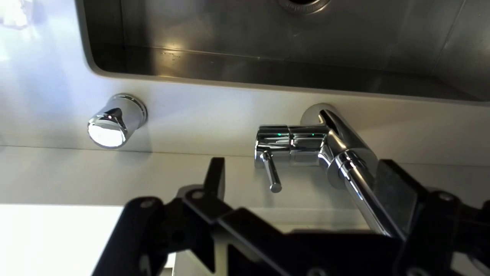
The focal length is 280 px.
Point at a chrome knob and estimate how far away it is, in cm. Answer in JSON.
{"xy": [116, 122], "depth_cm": 28.7}
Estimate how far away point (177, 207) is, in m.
0.114
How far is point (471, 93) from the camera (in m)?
0.446
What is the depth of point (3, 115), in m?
0.328
